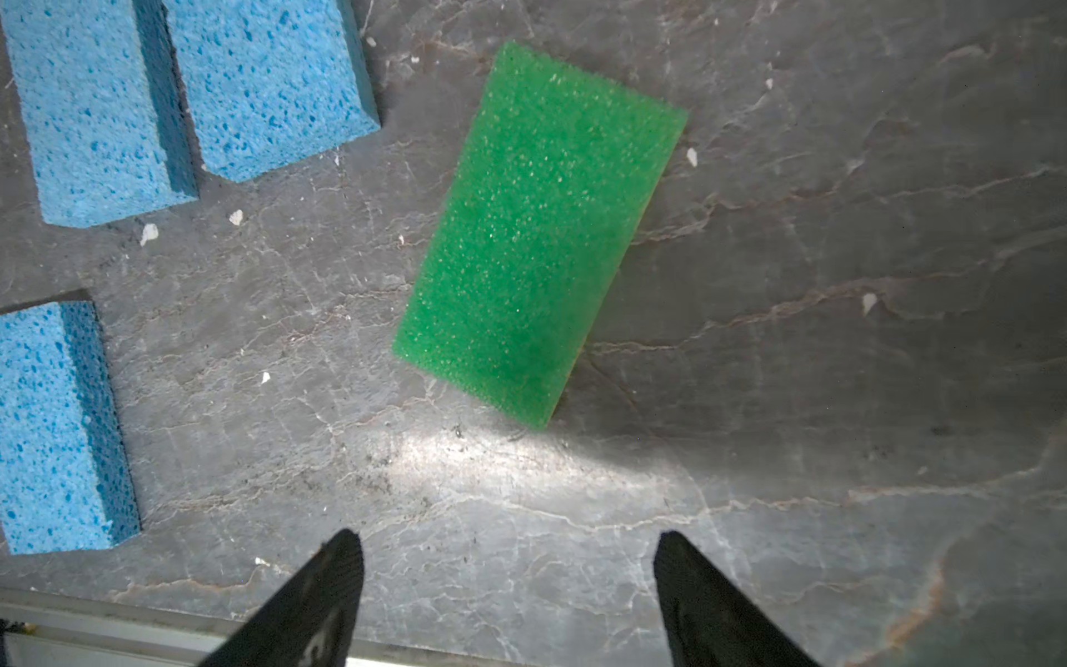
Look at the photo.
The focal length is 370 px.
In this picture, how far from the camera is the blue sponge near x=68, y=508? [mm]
196
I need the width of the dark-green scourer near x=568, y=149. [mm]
67
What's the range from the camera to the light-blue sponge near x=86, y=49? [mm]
166
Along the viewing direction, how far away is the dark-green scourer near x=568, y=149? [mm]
131
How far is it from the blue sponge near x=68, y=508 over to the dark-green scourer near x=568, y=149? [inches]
11.8
